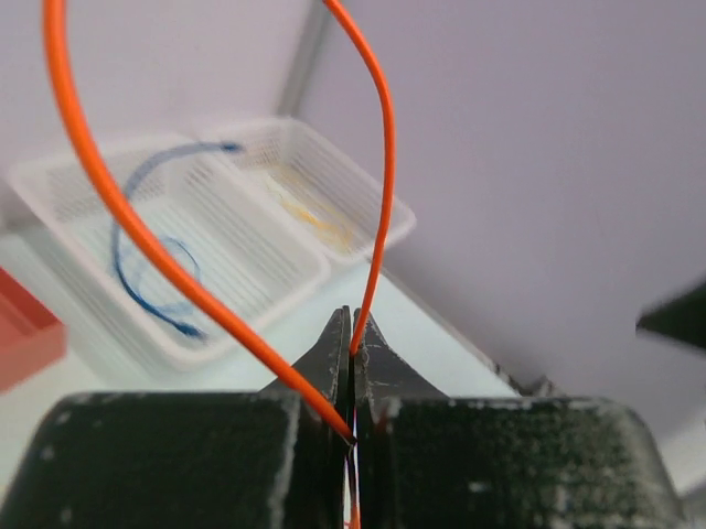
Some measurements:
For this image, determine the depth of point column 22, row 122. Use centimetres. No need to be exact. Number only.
51
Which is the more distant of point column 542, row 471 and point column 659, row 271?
point column 659, row 271
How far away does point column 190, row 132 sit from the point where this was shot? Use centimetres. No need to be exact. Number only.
73
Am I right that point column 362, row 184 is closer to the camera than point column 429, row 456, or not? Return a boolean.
false
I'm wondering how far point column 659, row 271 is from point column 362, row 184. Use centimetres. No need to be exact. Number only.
52
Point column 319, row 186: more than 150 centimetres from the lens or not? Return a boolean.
false
